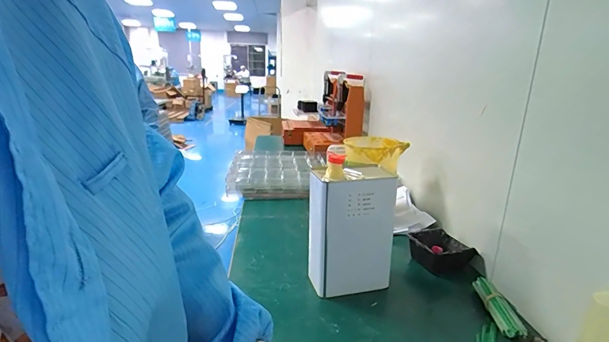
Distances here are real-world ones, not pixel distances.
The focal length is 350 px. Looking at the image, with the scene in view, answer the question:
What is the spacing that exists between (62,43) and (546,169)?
0.912 m

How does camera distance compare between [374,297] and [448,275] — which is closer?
[374,297]

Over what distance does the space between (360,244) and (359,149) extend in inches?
13.93

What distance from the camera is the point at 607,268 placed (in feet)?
2.351

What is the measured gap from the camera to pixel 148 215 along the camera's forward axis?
0.211 meters

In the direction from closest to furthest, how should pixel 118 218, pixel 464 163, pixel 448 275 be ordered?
pixel 118 218, pixel 448 275, pixel 464 163

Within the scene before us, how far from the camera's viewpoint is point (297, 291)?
78.1 cm

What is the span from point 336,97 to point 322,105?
22.1 centimetres

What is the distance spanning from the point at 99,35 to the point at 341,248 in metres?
0.598

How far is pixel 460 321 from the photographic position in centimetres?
68.7

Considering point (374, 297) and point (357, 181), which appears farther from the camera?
point (374, 297)

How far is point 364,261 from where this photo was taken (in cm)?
75.6

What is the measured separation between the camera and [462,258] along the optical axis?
857 millimetres

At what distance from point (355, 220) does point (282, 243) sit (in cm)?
33.6

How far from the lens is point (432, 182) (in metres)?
1.158

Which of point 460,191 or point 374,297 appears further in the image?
point 460,191

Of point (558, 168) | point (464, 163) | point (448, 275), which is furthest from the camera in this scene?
point (464, 163)

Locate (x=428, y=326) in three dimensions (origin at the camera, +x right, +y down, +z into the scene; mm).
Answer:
(239, 299, 673)

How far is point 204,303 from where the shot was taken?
13.77 inches

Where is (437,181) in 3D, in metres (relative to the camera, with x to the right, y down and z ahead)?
(0.429, 0.033, 1.134)

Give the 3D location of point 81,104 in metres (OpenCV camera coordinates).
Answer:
(-0.125, -0.037, 0.196)

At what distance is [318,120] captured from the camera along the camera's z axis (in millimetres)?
2130

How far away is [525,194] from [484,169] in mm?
123
